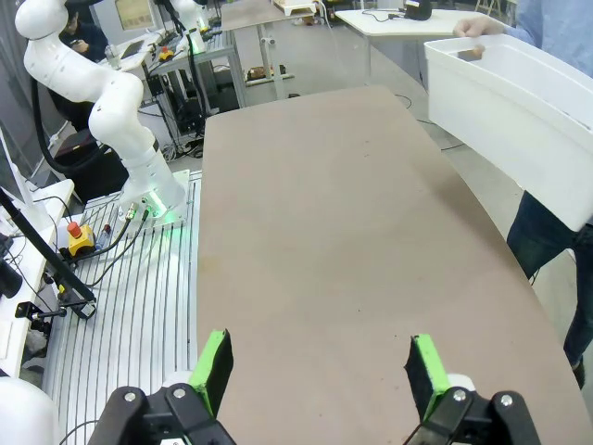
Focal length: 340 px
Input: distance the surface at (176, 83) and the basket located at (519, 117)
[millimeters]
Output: My estimate is 2605 mm.
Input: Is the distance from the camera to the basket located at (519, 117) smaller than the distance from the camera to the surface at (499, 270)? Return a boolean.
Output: true
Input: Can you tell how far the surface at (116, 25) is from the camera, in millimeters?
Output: Roughly 2773 mm.
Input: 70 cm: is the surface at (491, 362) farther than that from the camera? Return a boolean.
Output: false
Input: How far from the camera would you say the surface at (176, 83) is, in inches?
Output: About 93.8 in.
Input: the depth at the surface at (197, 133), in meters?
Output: About 2.612 m from the camera.
